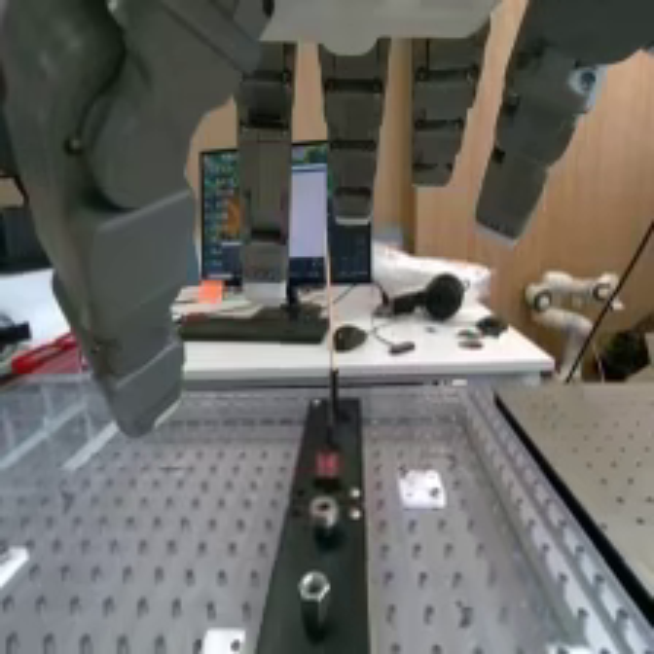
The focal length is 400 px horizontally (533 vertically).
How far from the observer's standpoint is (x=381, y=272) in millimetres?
1256

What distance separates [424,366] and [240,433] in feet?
1.648

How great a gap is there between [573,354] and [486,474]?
2532 mm

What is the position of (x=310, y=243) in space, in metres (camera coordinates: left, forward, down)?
(0.061, 1.221, -0.188)

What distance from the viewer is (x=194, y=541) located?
33.0 cm

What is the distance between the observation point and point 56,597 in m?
0.288

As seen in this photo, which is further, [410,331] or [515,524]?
[410,331]

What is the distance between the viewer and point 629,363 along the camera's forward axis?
8.969 ft

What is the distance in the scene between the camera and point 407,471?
0.404 m

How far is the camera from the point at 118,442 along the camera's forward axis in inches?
18.79

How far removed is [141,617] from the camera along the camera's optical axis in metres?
0.271

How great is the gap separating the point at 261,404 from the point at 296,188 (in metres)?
0.776

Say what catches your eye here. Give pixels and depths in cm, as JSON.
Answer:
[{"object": "strip", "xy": [340, 605], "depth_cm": 26.4}]

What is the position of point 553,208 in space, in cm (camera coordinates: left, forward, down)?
(-151.3, 270.7, -60.1)

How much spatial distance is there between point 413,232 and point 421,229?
0.286 ft

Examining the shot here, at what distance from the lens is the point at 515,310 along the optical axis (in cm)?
276.7

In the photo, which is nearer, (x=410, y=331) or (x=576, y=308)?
(x=410, y=331)

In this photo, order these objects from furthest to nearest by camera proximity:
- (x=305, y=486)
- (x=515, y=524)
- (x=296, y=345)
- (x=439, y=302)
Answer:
(x=439, y=302) → (x=296, y=345) → (x=305, y=486) → (x=515, y=524)
